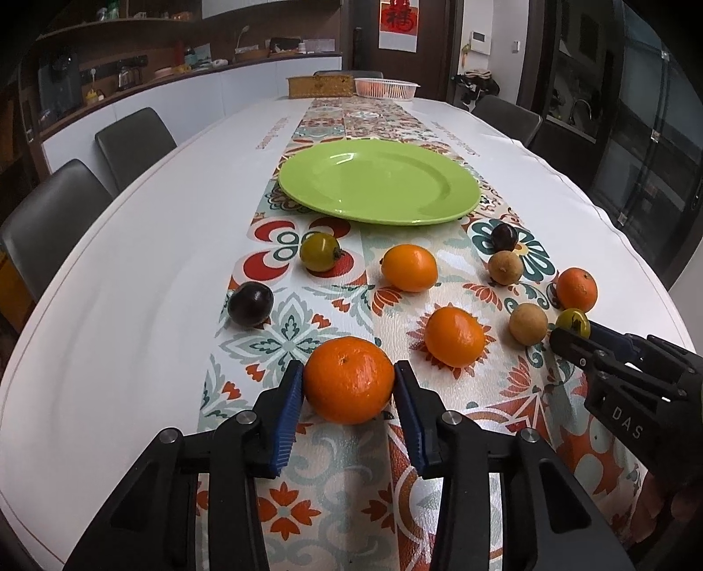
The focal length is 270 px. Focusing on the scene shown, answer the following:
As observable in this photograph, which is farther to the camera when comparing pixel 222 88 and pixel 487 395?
pixel 222 88

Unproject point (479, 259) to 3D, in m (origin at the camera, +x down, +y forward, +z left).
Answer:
(-0.033, 0.209, -0.111)

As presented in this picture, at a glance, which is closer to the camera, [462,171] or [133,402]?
[133,402]

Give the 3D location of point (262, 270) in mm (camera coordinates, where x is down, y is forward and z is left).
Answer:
(-21, 196, 65)

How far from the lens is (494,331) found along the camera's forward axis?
0.162 m

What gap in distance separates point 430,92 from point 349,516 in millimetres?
2775

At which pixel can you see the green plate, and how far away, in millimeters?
(457,207), 230 millimeters

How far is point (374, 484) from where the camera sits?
0.105m

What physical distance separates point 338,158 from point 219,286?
23.3cm

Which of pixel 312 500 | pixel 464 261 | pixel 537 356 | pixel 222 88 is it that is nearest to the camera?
pixel 312 500

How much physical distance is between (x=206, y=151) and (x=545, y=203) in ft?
1.984

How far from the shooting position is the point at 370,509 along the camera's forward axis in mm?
96

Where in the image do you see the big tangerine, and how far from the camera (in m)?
(349, 380), 0.102 m

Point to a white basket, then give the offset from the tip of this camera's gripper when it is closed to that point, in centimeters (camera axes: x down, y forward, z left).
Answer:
(387, 87), offset (-86.0, 67.9, -15.1)

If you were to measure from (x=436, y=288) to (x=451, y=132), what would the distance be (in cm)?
52.9

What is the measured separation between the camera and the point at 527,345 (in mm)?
147

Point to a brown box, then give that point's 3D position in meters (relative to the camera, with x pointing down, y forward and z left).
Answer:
(320, 86), at (-0.835, 0.818, 0.112)

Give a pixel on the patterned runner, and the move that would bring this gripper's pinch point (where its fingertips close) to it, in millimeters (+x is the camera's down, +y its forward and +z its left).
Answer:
(352, 475), offset (49, -22, -2)

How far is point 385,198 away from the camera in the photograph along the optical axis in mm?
259

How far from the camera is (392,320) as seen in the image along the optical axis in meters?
0.167

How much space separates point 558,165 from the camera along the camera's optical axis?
156.7cm

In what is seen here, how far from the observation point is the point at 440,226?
23.9 cm
